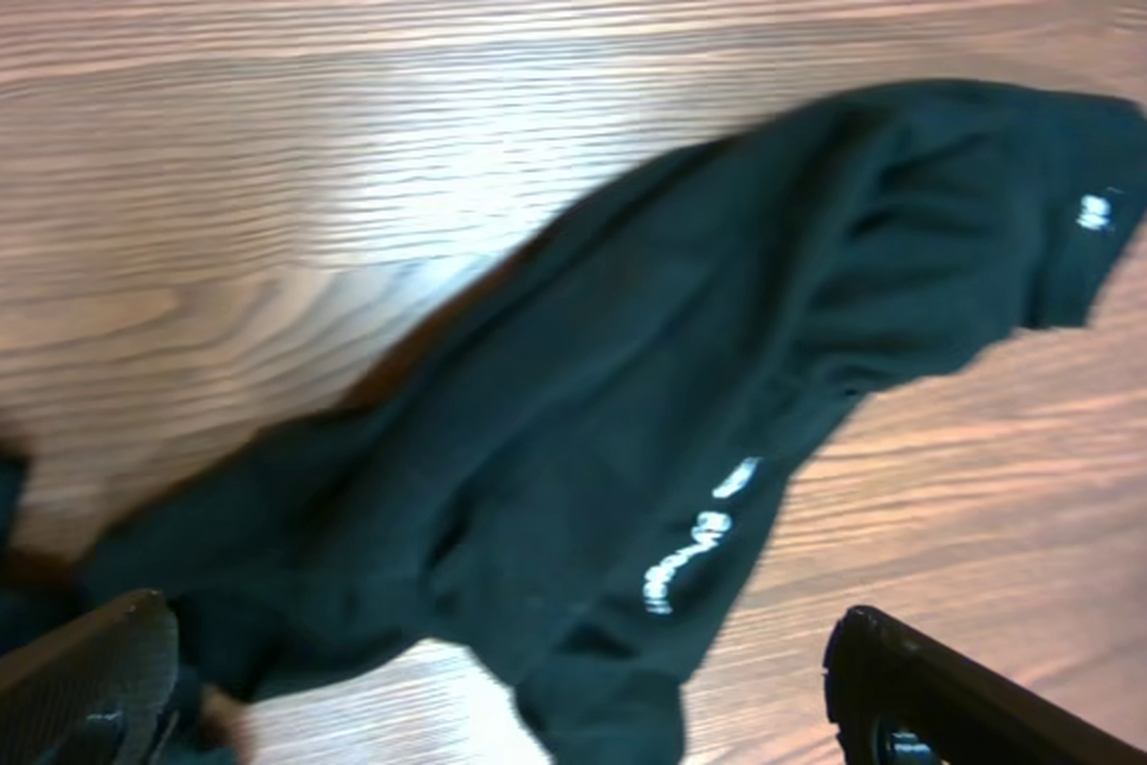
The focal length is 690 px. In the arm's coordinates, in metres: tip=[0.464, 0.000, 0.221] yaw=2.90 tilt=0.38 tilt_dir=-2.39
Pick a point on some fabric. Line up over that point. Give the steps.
Fabric: pixel (519, 513)
Spot straight below the gripper: (401, 394)
Gap right in the image ≈ 0.043 m
Gap up in the image ≈ -0.043 m
Image right, in the arm's axes = (cos(yaw), sin(yaw)) = (cos(2.90), sin(2.90)) = (-0.971, 0.239)
Image up, in the arm's axes = (-sin(yaw), cos(yaw)) = (-0.239, -0.971)
Move = gap right * image right + gap up * image up = 0.043 * (-0.971, 0.239) + (-0.043) * (-0.239, -0.971) = (-0.031, 0.052) m
Goal = tip + move = (0.464, 0.000) + (-0.031, 0.052) = (0.433, 0.052) m
Length of the move = sqrt((-0.031)^2 + 0.052^2) = 0.061 m
Lined up to begin with (within 0.02 m)? 0.061 >= 0.02, so no
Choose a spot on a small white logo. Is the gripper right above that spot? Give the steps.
Small white logo: pixel (1094, 211)
Spot straight below the gripper: (401, 394)
Gap right in the image ≈ 0.371 m
Gap up in the image ≈ 0.089 m
Image right, in the arm's axes = (cos(yaw), sin(yaw)) = (cos(2.90), sin(2.90)) = (-0.971, 0.239)
Image up, in the arm's axes = (-sin(yaw), cos(yaw)) = (-0.239, -0.971)
Move = gap right * image right + gap up * image up = 0.371 * (-0.971, 0.239) + 0.089 * (-0.239, -0.971) = (-0.382, 0.002) m
Goal = tip + move = (0.464, 0.000) + (-0.382, 0.002) = (0.082, 0.002) m
Length of the move = sqrt((-0.382)^2 + 0.002^2) = 0.382 m
Lined up (within 0.02 m)? 0.382 >= 0.02, so no
